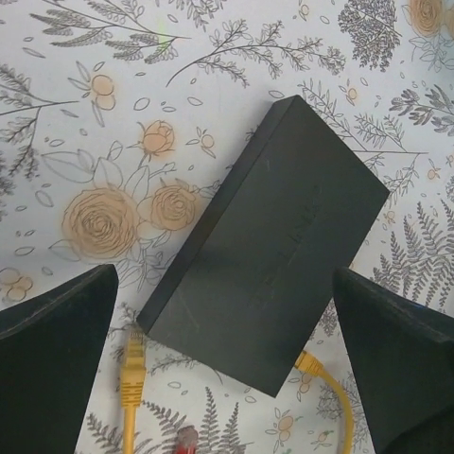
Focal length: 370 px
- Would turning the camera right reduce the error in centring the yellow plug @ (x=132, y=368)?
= no
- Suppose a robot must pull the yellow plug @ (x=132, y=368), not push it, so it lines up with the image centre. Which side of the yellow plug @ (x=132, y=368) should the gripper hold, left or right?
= right
